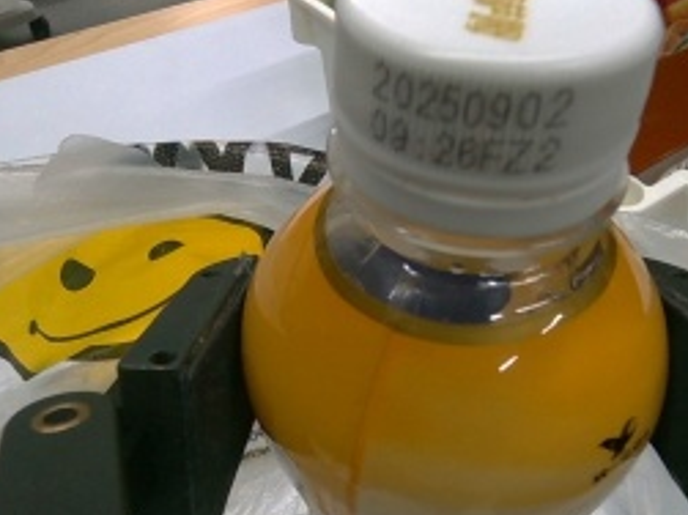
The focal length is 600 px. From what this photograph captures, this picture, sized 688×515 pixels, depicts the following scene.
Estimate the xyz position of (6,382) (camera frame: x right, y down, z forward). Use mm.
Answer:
(-116, 43, 211)

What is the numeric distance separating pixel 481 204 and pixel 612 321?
2.5cm

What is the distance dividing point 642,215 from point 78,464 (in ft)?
0.510

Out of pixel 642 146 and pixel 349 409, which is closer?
pixel 349 409

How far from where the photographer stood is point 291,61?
384 millimetres

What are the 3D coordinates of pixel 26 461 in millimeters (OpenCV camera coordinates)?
(-31, 20, 60)

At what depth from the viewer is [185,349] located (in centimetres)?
7.1

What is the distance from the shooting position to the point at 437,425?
60 millimetres

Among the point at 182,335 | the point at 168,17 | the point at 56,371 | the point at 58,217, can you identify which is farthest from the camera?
the point at 168,17

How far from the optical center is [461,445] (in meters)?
0.060

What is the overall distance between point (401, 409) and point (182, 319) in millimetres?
33

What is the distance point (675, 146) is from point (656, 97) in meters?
0.035

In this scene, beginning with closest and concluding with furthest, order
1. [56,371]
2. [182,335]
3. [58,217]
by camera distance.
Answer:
[182,335] → [58,217] → [56,371]

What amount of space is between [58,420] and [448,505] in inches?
1.82

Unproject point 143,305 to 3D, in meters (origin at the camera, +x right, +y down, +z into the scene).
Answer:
(-0.064, 0.015, 0.195)

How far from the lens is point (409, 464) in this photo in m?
0.066

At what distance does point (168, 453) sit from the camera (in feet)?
0.229

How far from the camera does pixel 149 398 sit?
0.068m

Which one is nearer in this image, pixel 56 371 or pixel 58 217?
pixel 58 217

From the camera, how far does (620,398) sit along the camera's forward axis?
0.209ft

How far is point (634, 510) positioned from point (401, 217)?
16.7cm

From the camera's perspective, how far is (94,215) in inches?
5.56

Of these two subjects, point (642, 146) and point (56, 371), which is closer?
point (56, 371)
